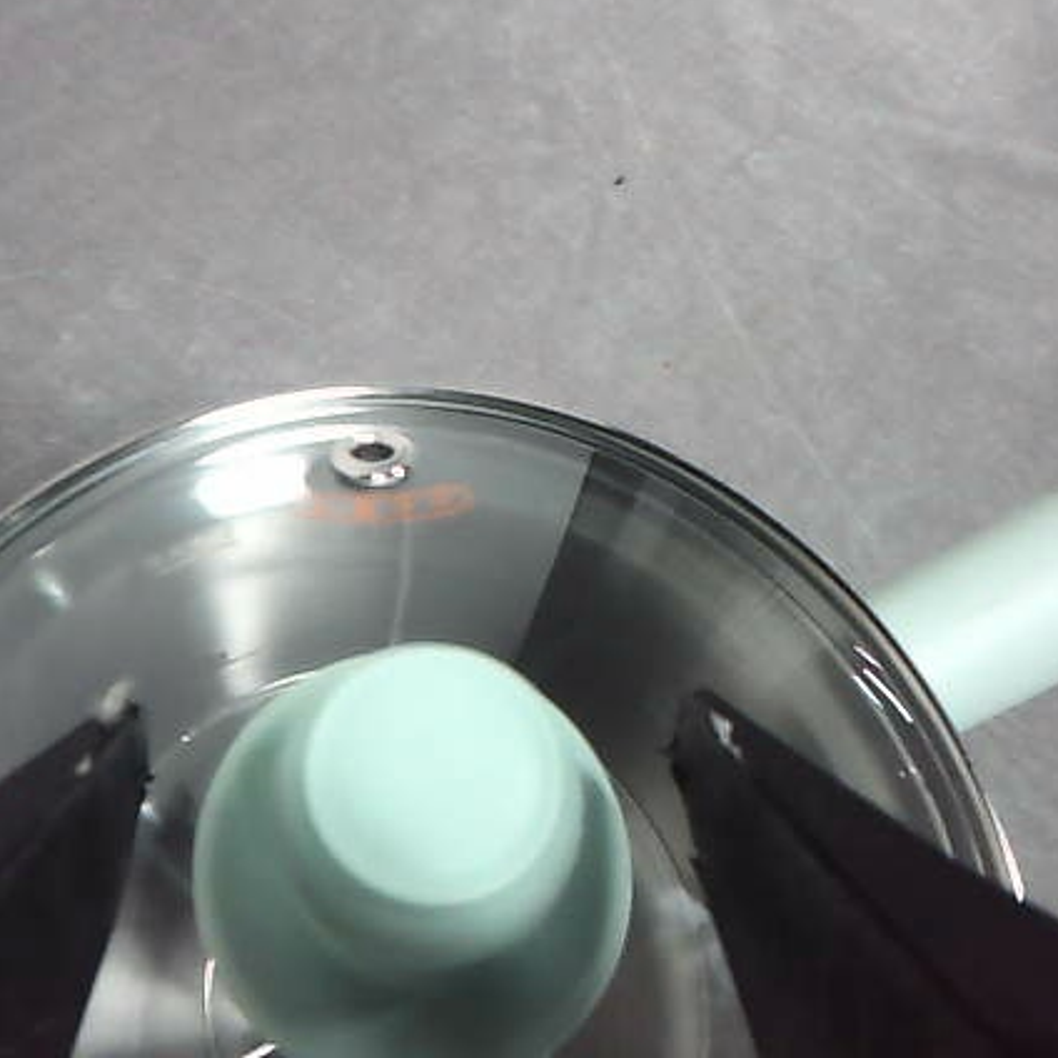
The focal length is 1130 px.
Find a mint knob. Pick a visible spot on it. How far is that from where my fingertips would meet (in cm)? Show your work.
Where the fingertips would meet: pixel (422, 732), depth ≈ 12.3 cm
Mint knob: pixel (415, 839), depth ≈ 10.8 cm
Forward = object depth - fingertip depth = 10.8 - 12.3 = -1.5 cm
Right of the fingertips ≈ -0.1 cm
Down from the fingertips ≈ 0.6 cm
Total distance = √(forward² + right² + down²) = √((-1.5)² + (-0.1)² + 0.6²) = 1.6 cm
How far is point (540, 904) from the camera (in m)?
0.110
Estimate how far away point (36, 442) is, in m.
0.350
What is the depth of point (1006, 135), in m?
0.469
